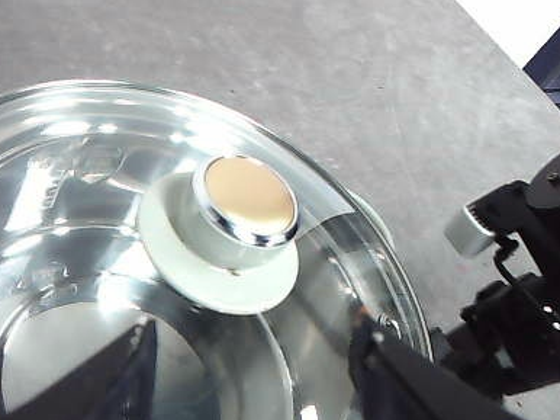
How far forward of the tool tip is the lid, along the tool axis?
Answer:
Around 201 millimeters.
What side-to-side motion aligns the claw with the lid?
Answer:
Left by 93 millimeters.
